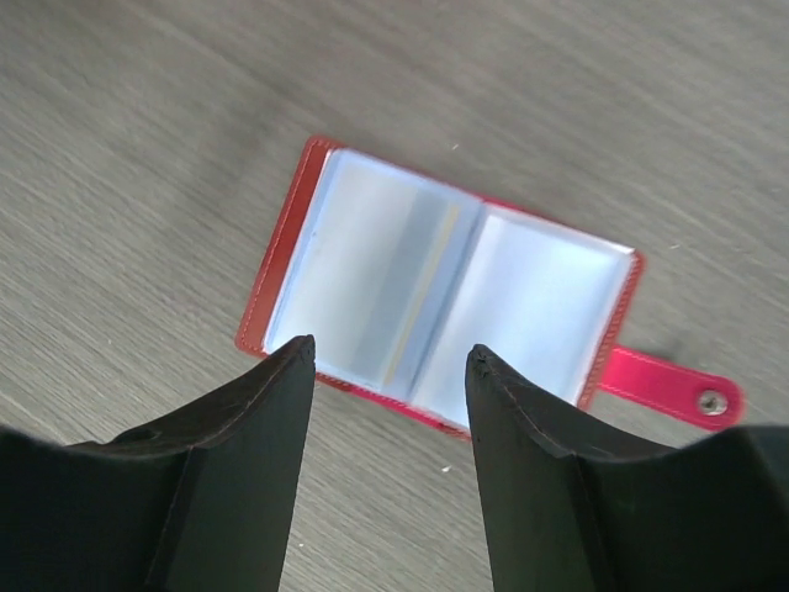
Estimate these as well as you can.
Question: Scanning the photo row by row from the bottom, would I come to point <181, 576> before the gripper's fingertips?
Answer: yes

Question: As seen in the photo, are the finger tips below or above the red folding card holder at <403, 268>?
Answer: below

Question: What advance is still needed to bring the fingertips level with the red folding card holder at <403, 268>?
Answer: 2.5 in

